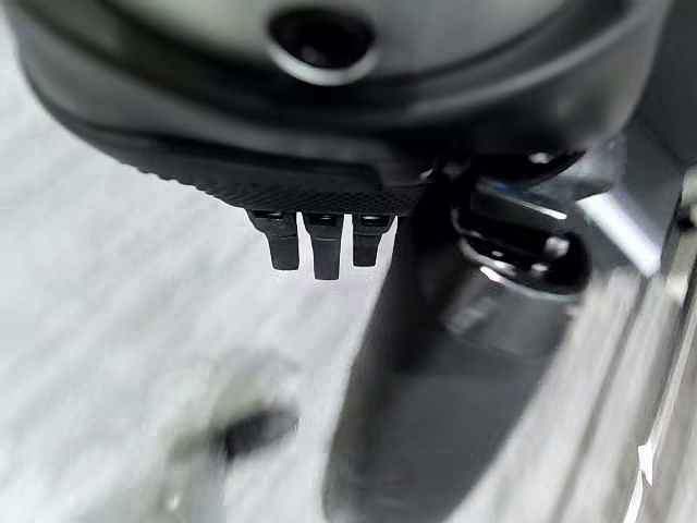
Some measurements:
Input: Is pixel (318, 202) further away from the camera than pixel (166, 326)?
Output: Nope
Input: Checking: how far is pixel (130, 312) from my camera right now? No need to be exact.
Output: Approx. 53 centimetres
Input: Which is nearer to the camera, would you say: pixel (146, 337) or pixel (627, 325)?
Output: Pixel (146, 337)
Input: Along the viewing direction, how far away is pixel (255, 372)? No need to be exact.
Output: Approx. 57 centimetres
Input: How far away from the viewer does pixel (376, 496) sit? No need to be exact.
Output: Approx. 8 centimetres
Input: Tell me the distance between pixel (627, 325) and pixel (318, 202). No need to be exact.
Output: Approx. 107 centimetres
